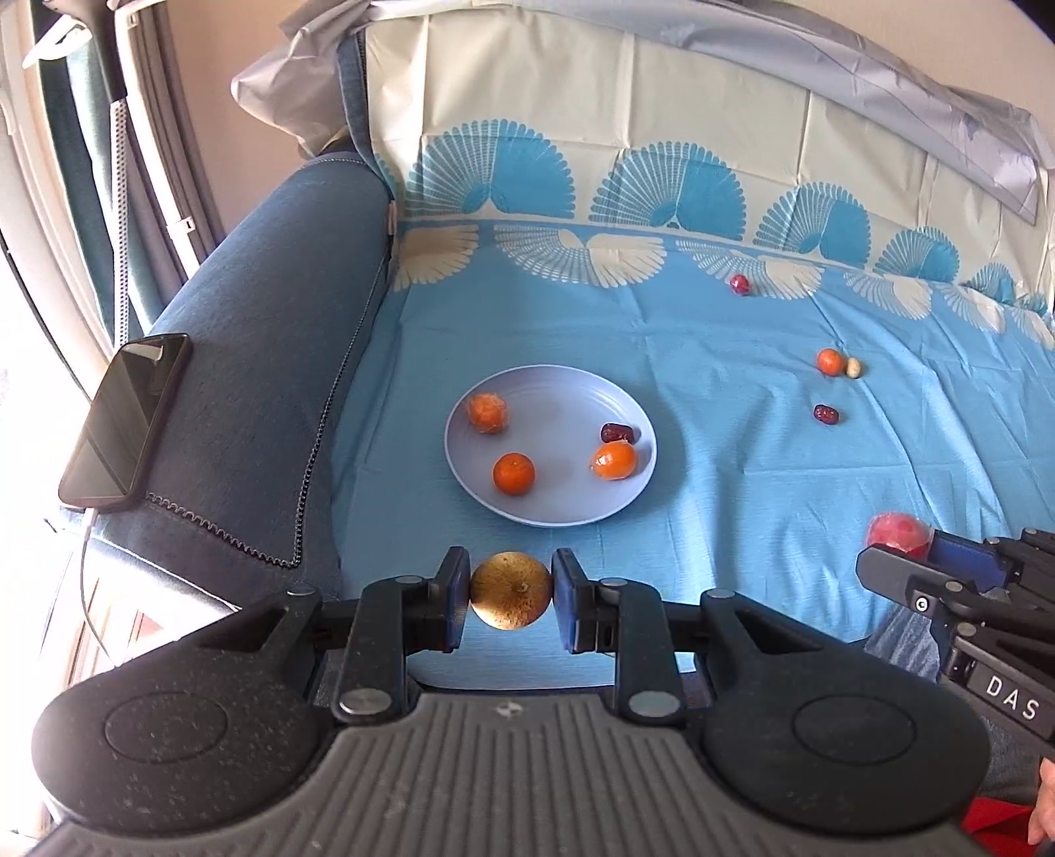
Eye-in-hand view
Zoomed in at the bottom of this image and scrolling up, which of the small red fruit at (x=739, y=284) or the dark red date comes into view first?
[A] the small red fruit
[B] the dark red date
B
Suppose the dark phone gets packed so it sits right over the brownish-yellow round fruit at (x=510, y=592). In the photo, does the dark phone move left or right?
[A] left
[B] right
B
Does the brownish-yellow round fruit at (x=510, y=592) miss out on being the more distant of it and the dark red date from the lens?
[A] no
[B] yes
B
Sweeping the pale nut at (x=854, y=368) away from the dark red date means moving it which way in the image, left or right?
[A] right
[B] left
A
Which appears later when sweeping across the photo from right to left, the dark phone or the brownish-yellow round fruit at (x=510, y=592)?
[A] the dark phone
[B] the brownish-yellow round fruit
A
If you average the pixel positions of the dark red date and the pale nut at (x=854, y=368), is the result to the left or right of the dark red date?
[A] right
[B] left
A
